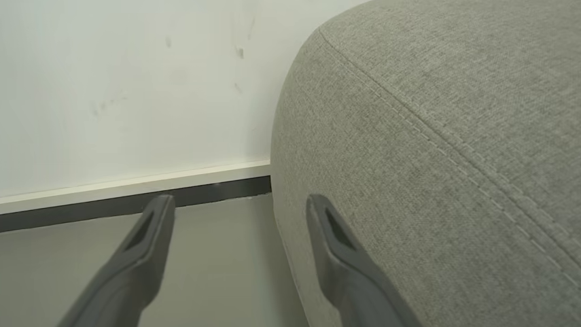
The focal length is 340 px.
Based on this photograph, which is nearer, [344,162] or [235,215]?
[344,162]

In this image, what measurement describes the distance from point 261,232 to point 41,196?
0.345m

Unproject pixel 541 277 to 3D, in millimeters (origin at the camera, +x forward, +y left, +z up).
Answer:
(105, -78, -35)

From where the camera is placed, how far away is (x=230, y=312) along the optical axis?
398mm

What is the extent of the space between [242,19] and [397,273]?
1.185 ft

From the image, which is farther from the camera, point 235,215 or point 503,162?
point 235,215

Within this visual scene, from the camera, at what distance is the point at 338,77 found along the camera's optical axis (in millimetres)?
231

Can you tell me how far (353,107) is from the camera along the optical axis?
206 mm

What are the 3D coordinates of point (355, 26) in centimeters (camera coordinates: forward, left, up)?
(25.4, -4.6, 9.8)

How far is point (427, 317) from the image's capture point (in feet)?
0.428

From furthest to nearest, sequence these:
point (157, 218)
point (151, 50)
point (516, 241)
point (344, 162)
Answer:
point (151, 50) > point (344, 162) > point (516, 241) > point (157, 218)

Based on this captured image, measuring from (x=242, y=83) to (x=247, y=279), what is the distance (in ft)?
0.880

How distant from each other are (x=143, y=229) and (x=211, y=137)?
409 mm

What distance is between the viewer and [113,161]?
0.469 metres

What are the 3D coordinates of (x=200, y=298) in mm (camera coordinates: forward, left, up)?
(411, 119, -178)

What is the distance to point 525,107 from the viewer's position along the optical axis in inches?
5.64

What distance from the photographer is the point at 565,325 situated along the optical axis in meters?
0.096

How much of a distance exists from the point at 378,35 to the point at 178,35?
268 millimetres

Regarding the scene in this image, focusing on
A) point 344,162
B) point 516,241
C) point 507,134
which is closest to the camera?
point 516,241

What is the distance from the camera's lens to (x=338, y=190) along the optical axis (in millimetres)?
201

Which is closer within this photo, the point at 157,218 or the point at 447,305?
the point at 157,218

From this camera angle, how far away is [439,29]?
0.684ft

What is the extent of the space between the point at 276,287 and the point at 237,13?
13.75 inches
